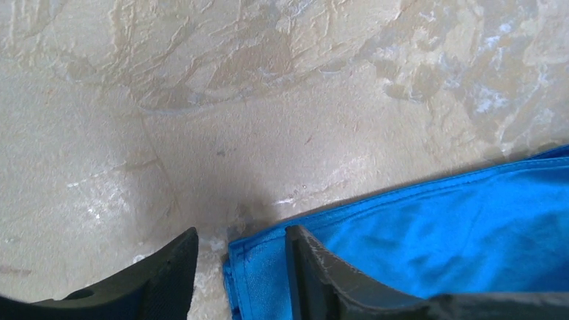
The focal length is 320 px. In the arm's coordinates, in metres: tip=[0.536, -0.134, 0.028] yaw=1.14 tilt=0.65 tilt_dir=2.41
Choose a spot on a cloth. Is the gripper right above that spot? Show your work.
Cloth: at (464, 233)
Going straight down, the gripper lands at: (243, 224)
Error right in the image ≈ 0.138 m
Error up in the image ≈ -0.017 m
Image right, in the arm's axes = (cos(yaw), sin(yaw)) = (cos(1.14), sin(1.14)) = (0.418, 0.909)
Image up, in the arm's axes = (-sin(yaw), cos(yaw)) = (-0.909, 0.418)
Move = error right × image right + error up × image up = 0.138 × (0.418, 0.909) + (-0.017) × (-0.909, 0.418) = (0.073, 0.118) m
Target = tip + move = (0.536, -0.134) + (0.073, 0.118) = (0.609, -0.016) m
Length of the move = √(0.073² + 0.118²) = 0.139 m
Lined up (within 0.02 m)? 0.139 ≥ 0.02, so no
